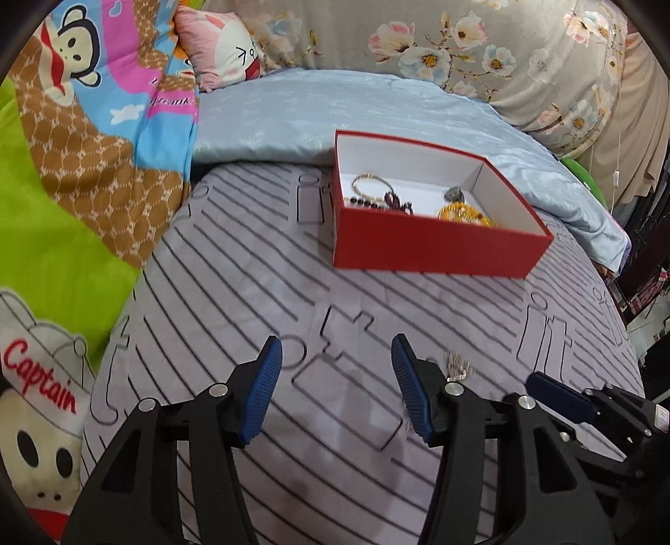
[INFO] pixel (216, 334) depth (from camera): 17.1 centimetres
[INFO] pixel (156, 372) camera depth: 14.2 centimetres
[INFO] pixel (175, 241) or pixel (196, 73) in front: Pixel (175, 241)
